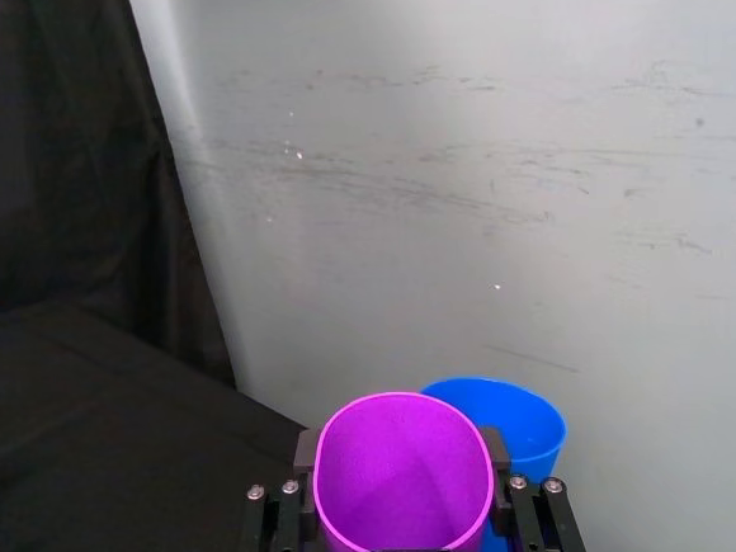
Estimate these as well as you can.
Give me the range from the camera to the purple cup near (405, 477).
7 inches
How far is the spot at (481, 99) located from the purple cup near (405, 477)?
19 inches
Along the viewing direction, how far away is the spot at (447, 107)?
23 inches
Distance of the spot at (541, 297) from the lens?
23 inches
